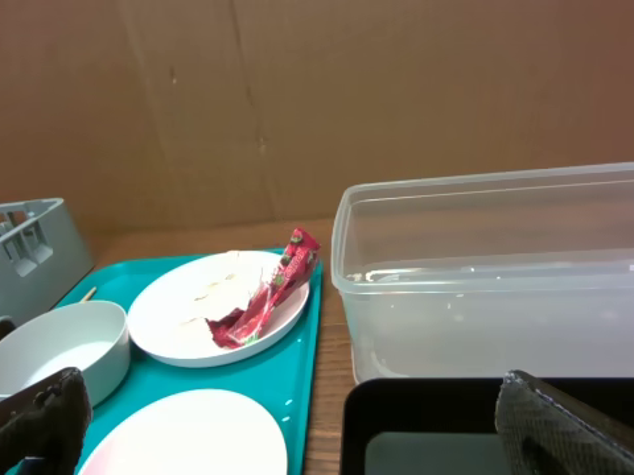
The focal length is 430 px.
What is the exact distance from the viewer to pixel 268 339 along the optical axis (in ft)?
1.223

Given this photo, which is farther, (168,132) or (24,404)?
(168,132)

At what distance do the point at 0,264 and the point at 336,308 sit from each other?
362mm

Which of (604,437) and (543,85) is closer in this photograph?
(604,437)

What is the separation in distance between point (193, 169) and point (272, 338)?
34.8cm

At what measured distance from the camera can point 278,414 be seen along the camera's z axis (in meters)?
0.319

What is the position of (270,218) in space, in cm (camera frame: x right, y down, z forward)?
(-7.3, -2.9, 65.5)

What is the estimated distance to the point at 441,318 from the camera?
283 mm

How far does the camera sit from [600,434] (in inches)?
2.67

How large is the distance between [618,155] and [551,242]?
0.222 metres

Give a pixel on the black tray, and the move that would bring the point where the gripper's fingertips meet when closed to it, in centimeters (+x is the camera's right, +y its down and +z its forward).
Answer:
(427, 429), offset (8.0, 9.5, 19.8)

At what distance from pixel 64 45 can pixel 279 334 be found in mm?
501

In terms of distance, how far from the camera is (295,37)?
53.4cm

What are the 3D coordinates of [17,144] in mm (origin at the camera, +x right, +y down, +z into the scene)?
(-464, -144, 632)

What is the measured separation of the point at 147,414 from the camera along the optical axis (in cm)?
30.4

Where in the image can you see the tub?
[532,276]

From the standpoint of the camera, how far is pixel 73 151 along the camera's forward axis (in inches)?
24.78

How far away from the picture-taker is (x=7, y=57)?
0.572 metres

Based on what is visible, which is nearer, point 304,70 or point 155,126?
point 304,70
